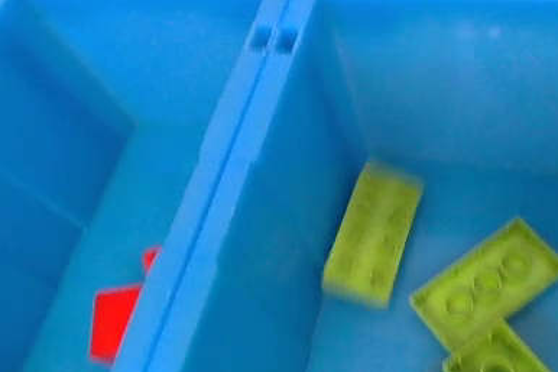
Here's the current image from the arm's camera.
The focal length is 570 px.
Query: From the camera's view, which side of the lime green brick at x=512, y=267 should I push, right or left, to slide it away from the lime green lego at x=360, y=269?
(a) right
(b) left
Result: (b) left
Query: Tap the lime green lego at x=360, y=269 on its left side, camera view. Does the lime green lego at x=360, y=269 end up closer or farther, relative to the lime green brick at x=512, y=267?
(a) closer
(b) farther
Result: (a) closer
